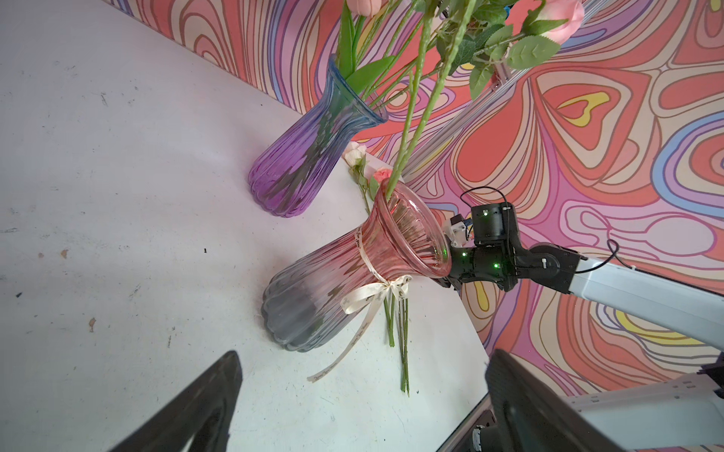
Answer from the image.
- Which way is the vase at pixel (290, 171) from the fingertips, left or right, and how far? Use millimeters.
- left: 102 millimeters
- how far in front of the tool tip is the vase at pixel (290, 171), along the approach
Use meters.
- 0.295 meters
